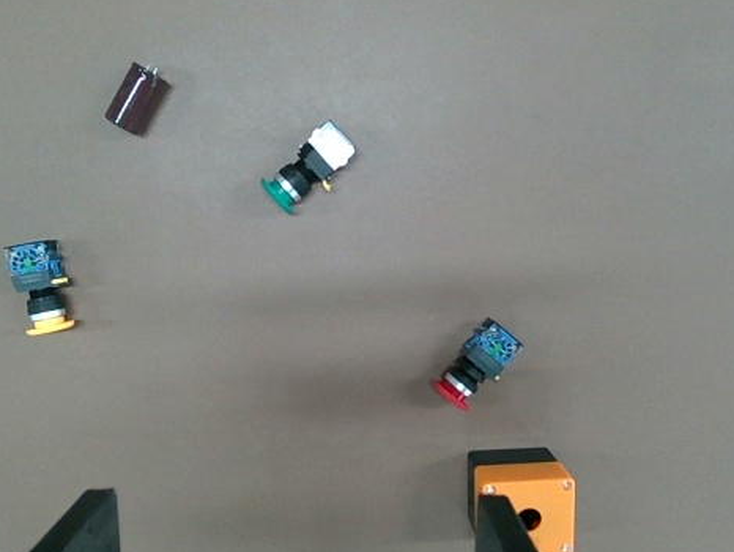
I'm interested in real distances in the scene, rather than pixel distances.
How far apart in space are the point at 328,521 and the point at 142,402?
20.6cm

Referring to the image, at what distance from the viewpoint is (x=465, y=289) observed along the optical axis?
542 mm

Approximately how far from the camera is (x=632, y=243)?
54.2 centimetres

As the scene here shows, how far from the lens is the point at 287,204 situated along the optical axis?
1.634 feet

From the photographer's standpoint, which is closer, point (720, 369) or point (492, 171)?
point (492, 171)

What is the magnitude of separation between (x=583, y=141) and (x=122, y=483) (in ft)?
1.695

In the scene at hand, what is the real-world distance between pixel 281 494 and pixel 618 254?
0.375m

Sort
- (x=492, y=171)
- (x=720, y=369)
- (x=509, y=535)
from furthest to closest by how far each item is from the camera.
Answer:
(x=720, y=369), (x=492, y=171), (x=509, y=535)

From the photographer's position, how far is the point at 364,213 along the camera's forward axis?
0.528 m

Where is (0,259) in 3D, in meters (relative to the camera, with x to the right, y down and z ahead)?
(-0.323, -0.015, 0.521)

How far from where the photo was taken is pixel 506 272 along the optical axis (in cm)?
54.1

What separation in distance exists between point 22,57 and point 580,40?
46.6cm

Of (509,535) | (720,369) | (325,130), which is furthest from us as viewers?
(720,369)

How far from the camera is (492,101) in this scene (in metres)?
0.519

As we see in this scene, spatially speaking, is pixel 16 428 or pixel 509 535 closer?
pixel 509 535

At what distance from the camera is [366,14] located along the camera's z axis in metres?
0.504

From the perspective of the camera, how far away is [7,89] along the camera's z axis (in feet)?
1.641

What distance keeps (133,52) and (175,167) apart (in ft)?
0.327

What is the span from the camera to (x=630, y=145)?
1.736 feet

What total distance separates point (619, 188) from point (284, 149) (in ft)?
0.953

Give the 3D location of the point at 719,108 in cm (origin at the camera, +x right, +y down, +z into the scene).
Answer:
(29.8, -14.3, 52.8)

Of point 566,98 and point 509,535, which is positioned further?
point 566,98

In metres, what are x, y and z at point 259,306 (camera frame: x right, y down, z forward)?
(-0.096, 0.027, 0.537)
